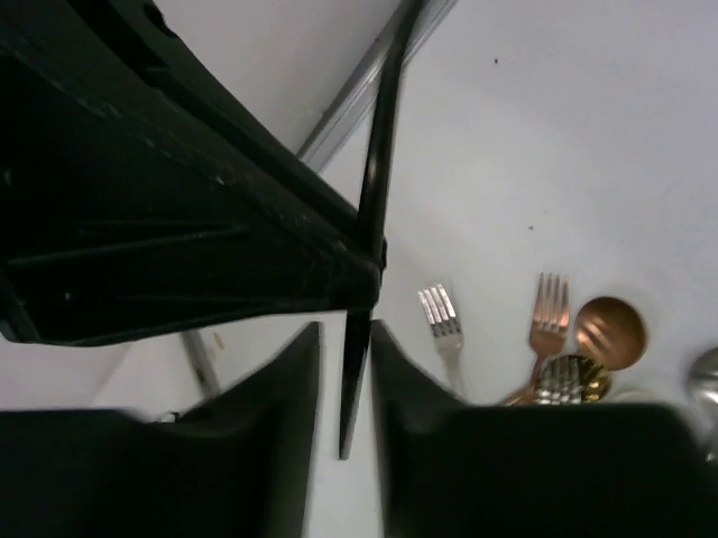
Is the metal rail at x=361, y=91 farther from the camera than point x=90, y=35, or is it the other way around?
The metal rail at x=361, y=91.
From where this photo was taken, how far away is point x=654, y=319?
Roughly 291 mm.
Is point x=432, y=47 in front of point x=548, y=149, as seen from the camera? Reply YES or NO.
NO.
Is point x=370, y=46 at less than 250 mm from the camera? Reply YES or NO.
NO.
